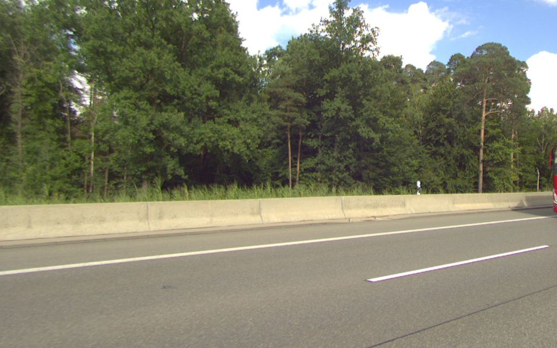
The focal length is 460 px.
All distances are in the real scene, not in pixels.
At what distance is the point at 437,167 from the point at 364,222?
51076 mm

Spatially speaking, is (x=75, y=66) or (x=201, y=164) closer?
(x=75, y=66)

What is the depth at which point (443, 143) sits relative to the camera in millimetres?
71253

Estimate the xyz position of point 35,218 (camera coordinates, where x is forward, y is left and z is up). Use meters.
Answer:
(11.08, 5.51, -0.97)

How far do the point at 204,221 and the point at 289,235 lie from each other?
2.84 meters

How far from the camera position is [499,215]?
697 inches

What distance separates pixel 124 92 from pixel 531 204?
22.8m

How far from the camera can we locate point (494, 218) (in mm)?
16717

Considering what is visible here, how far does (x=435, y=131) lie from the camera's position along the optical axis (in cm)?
6721

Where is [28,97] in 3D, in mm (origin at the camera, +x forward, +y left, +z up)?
(41723, 21240, 6306)

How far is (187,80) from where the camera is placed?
97.9ft

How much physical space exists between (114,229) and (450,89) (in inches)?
2359

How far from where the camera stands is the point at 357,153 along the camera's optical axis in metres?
49.4

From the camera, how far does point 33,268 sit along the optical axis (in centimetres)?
777

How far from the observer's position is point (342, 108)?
43.0m

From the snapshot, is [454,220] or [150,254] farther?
[454,220]

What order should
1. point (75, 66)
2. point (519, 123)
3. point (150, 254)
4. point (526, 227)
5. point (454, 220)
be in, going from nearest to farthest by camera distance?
point (150, 254) → point (526, 227) → point (454, 220) → point (75, 66) → point (519, 123)

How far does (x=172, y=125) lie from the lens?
25193 mm

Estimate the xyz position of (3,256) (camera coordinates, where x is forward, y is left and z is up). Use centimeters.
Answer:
(892, 497, -145)

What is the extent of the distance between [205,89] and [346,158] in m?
22.2

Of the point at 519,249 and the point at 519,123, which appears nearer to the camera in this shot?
the point at 519,249

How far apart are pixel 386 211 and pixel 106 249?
36.5ft

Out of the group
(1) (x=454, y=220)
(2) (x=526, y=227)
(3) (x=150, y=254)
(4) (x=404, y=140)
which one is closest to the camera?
(3) (x=150, y=254)
